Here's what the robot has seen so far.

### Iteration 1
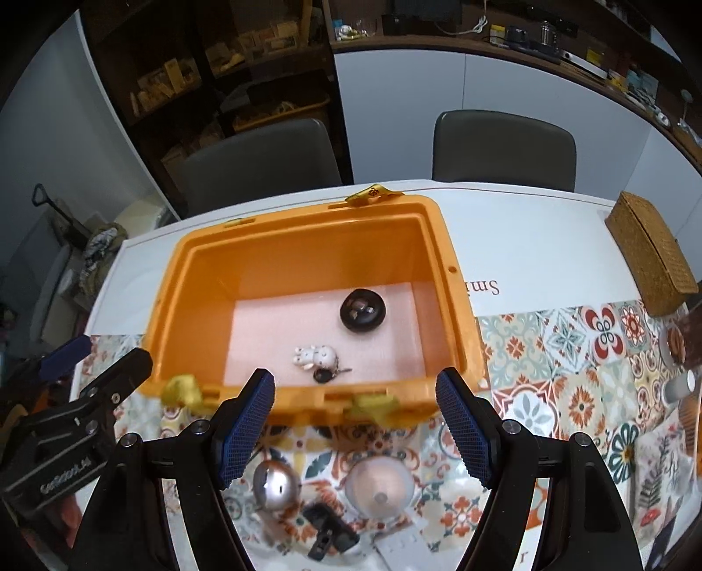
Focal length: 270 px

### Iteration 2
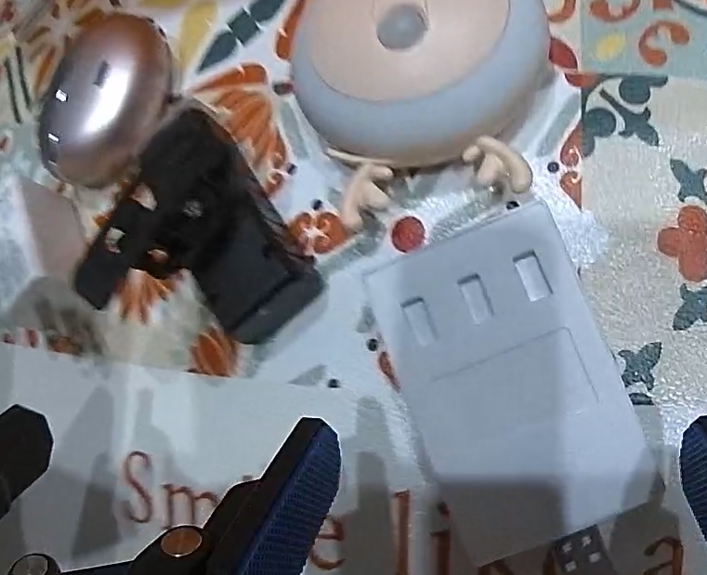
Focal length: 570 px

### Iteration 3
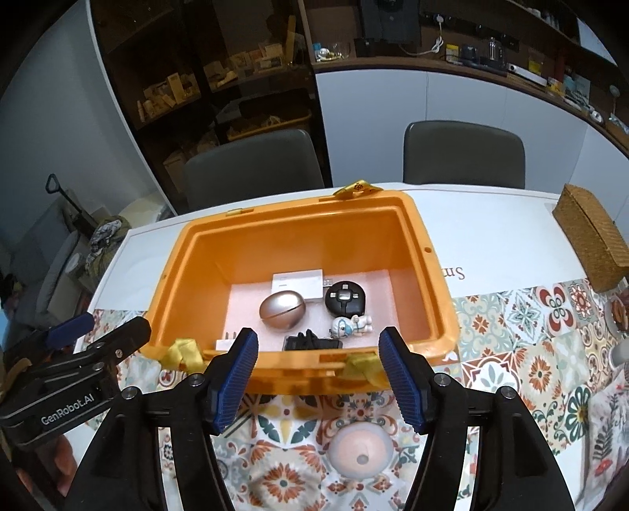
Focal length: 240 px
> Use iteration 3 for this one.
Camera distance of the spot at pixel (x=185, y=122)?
102.8 cm
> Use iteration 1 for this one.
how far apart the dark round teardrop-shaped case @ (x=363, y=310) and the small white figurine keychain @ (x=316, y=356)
7.6 cm
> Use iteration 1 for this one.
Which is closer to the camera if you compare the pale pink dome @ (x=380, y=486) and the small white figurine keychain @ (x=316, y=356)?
the pale pink dome
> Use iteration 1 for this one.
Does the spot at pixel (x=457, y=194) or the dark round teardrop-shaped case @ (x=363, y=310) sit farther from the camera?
the spot at pixel (x=457, y=194)
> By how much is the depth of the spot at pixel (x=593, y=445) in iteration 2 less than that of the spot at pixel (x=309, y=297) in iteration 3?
21.5 cm
